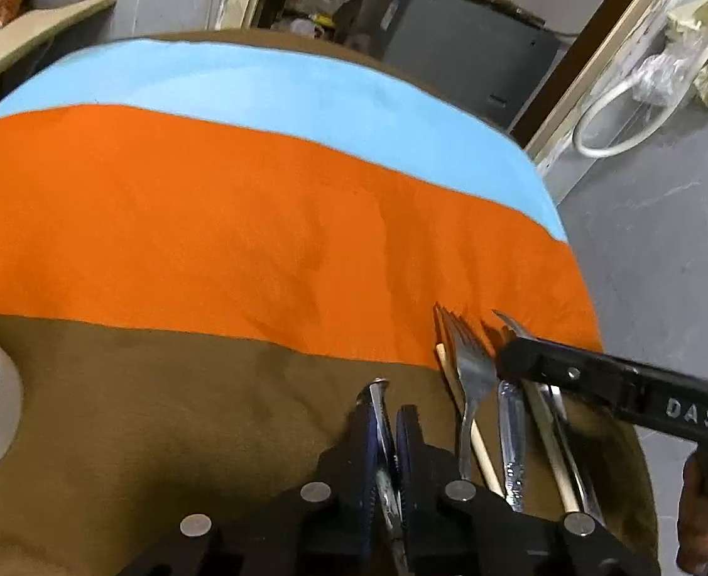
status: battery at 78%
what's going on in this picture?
a black gripper is holding a shiny metal utensil over a cloth-covered surface, with some more utensils lying off to the right.

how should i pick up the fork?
by the handle, away from the prongs

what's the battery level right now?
the battery is at 78%.

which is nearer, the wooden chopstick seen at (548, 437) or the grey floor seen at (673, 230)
the wooden chopstick

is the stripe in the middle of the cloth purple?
no, it's orange

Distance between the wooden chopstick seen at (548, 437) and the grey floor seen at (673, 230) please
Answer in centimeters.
approximately 66.6 cm

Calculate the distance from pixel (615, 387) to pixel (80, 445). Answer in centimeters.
approximately 19.0 cm

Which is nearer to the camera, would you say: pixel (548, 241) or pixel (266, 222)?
pixel (266, 222)

